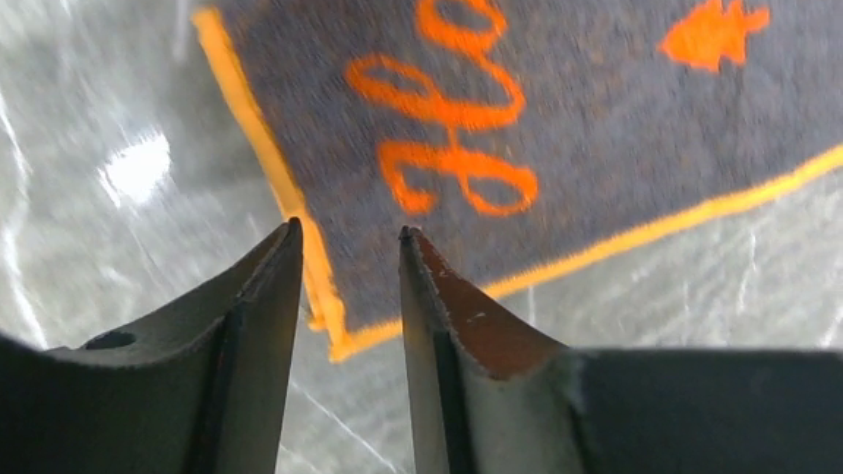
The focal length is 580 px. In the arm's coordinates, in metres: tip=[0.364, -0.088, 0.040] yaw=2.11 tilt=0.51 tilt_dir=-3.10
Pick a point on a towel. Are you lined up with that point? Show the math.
Towel: at (555, 78)
Going straight down, the gripper lands at: (330, 189)
Error right in the image ≈ 0.071 m
Error up in the image ≈ 0.030 m
Image right, in the arm's axes = (cos(yaw), sin(yaw)) = (cos(2.11), sin(2.11)) = (-0.513, 0.858)
Image up, in the arm's axes = (-sin(yaw), cos(yaw)) = (-0.858, -0.513)
Move = error right · image right + error up · image up = 0.071 · (-0.513, 0.858) + 0.030 · (-0.858, -0.513) = (-0.062, 0.046) m
Target = tip + move = (0.364, -0.088) + (-0.062, 0.046) = (0.302, -0.042) m
Distance to move = √((-0.062)² + 0.046²) = 0.077 m
Lined up (within 0.02 m)? 0.077 ≥ 0.02, so no
